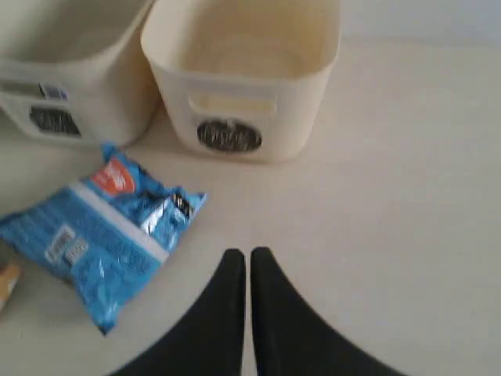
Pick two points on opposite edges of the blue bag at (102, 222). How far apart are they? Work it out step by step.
Real span ≈ 12.6 cm
Edge pixels: (55, 275), (147, 173)
Span in the image = √((147 - 55)² + (275 - 173)²) = 137 px
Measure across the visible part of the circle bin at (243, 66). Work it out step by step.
Real span ≈ 15.2 cm
Edge pixels: (156, 80), (327, 80)
Span in the image = 327 - 156 = 171 px
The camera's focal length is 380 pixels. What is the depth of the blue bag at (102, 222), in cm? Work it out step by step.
Distance = focal length · real span / span in the image = 380 · 12.6 / 137 = 34.9 cm
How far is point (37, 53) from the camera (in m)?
0.484
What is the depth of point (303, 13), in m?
0.490
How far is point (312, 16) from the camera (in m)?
0.476
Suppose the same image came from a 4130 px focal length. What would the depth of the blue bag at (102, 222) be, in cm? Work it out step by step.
Distance = focal length · real span / span in the image = 4130 · 12.6 / 137 = 379.8 cm
